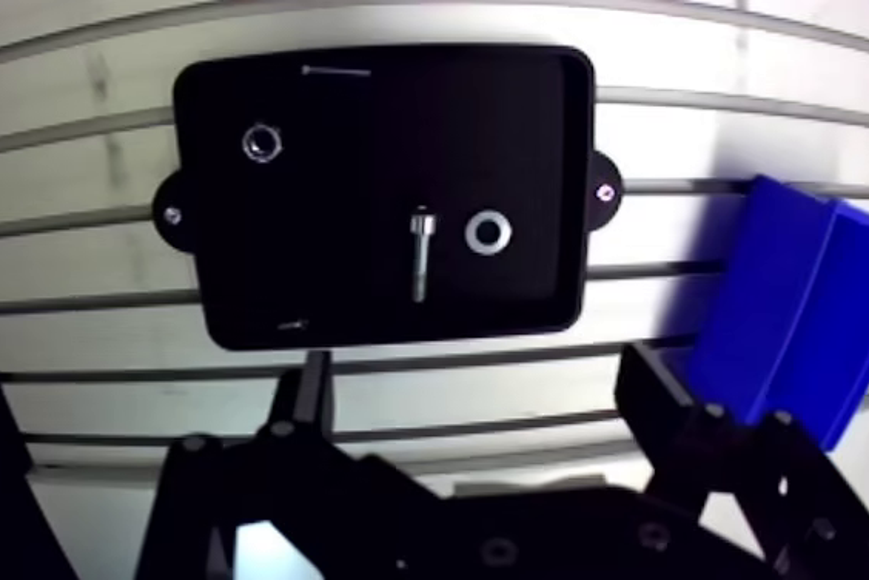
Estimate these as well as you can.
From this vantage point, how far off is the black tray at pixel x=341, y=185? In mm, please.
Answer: 287 mm
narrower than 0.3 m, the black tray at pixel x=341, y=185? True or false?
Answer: true
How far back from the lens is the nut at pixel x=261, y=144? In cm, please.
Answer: 27.3 cm
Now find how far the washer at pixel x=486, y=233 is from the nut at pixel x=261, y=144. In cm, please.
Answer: 12.1 cm
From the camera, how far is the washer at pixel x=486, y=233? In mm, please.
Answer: 299 mm
